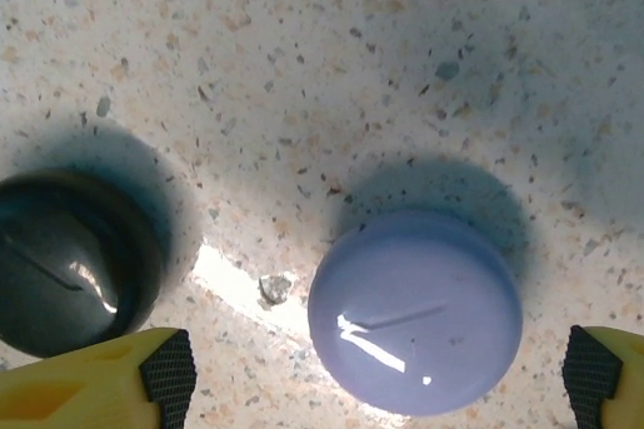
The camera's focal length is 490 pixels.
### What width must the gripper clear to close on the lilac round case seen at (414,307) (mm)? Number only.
47

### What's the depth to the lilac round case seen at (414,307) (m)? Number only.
0.105

